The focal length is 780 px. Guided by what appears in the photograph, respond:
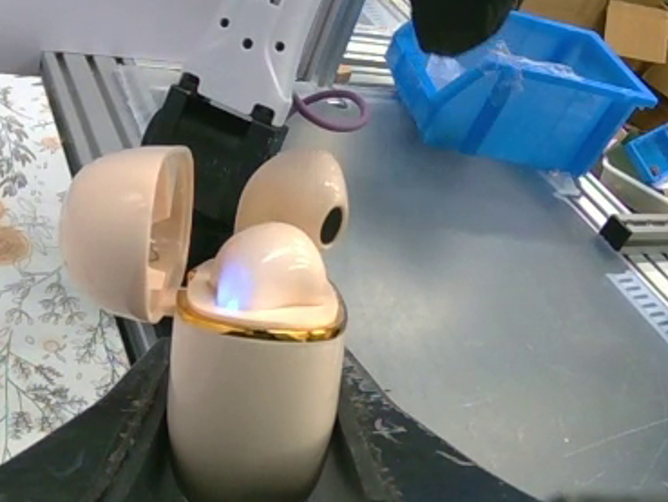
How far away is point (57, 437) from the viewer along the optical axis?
3.63 inches

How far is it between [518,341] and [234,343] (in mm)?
570

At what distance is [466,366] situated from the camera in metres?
0.587

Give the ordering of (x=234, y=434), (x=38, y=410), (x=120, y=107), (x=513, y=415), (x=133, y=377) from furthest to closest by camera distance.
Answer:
(x=120, y=107) → (x=513, y=415) → (x=38, y=410) → (x=133, y=377) → (x=234, y=434)

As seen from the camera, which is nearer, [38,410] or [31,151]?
[38,410]

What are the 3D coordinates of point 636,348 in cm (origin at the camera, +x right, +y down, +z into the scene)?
(25.4, 8.3, 68.5)

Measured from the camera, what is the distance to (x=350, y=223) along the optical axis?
68.2 cm

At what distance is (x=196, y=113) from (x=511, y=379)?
0.314m

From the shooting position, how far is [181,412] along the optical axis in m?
0.093

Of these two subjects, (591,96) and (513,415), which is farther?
(591,96)

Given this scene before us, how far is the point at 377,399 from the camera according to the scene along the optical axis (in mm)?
111

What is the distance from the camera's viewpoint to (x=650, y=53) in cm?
327.0

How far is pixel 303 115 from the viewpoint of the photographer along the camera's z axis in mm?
793

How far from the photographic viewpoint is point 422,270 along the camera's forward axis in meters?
0.665

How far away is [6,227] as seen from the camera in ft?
1.743

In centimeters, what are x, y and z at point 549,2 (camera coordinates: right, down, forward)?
(84.7, -98.6, 319.0)

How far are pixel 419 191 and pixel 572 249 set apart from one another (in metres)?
0.160

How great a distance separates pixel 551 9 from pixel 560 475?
297.1cm

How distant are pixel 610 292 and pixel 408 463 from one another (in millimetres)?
700

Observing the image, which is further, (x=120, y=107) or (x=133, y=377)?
(x=120, y=107)

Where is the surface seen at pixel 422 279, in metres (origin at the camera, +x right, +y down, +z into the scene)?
(0.071, 0.024, 0.653)

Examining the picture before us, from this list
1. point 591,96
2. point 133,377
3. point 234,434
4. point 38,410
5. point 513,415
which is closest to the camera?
point 234,434

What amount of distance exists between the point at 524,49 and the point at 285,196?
0.864m
